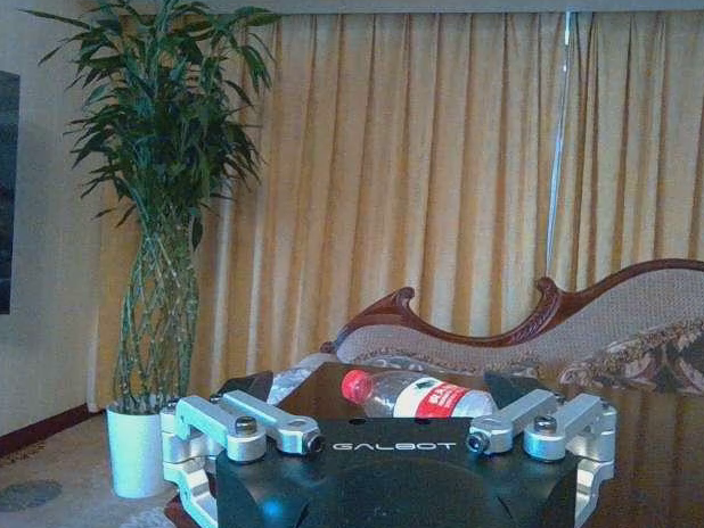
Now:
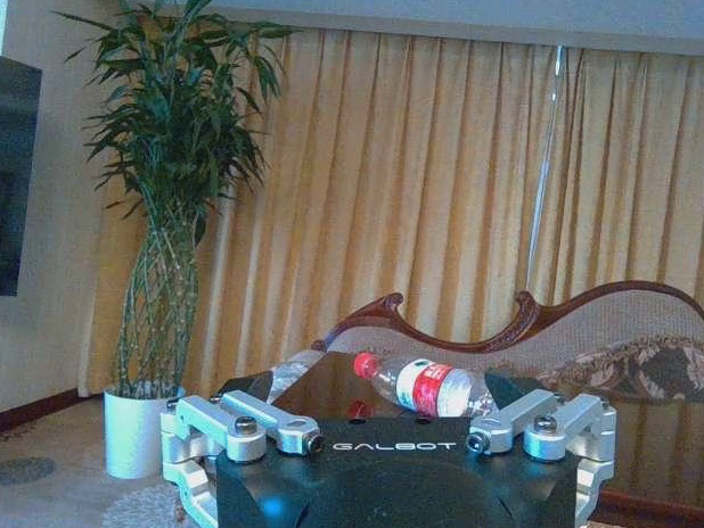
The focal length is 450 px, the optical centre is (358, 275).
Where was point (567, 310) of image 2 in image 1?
[594, 295]
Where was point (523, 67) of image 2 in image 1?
[530, 37]
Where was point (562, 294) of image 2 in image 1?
[586, 278]
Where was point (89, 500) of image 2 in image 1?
[94, 524]
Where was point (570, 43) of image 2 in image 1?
[578, 8]
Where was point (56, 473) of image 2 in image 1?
[62, 496]
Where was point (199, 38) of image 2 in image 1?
[183, 30]
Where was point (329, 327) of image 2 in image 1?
[339, 327]
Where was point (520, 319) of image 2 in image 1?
[542, 307]
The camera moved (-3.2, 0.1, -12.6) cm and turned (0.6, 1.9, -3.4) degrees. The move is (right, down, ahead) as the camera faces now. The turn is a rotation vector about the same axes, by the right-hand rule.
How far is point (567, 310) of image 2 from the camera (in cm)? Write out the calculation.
In image 1: (594, 295)
Lens distortion: small
Without the rotation = (594, 295) rotated by (-0.6, -1.9, 3.4) degrees = (574, 313)
Disparity in x = 574 − 567 = 7 px, too small to triangulate
Depth ≈ 193.8 cm
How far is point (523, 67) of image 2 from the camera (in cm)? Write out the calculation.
In image 1: (530, 37)
Lens distortion: small
Without the rotation = (530, 37) rotated by (-0.6, -1.9, 3.4) degrees = (526, 56)
Disparity in y = 56 − 67 = -11 px
Pixels from centre = 56 − 275 = -219 px
Depth = (focal length × move down − pixels from centre × move ahead) / disparity = (450 × 0.1 − (-219) × (-12.6)) / (-11) = (45 − 2759.4) / (-11) = -2714.4 / (-11) = 246.8 cm
